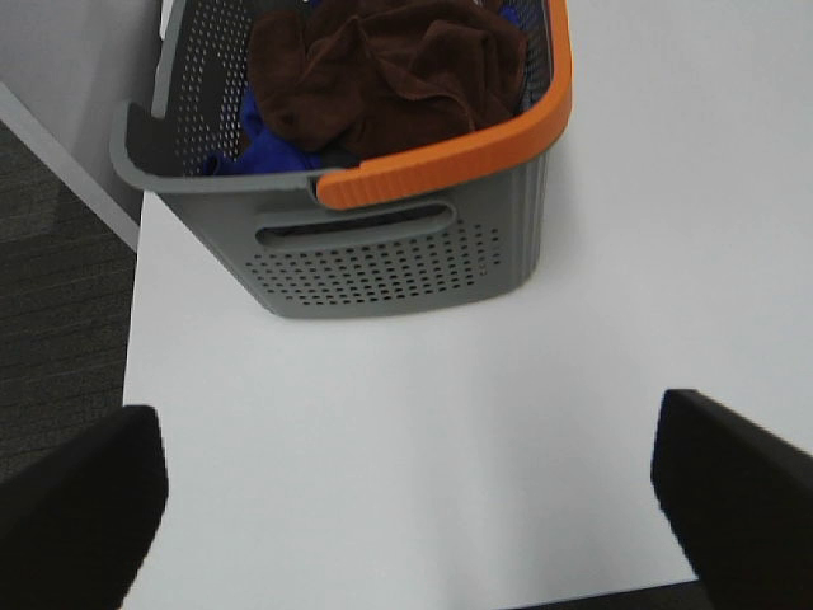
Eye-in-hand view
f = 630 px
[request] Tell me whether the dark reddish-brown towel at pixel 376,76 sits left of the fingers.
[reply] yes
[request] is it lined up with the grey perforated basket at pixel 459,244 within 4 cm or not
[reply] no
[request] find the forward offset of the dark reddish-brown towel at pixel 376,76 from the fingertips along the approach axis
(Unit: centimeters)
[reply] 41.1 cm from the fingertips.
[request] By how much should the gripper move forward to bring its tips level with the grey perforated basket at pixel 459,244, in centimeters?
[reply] Close to 28.1 cm.
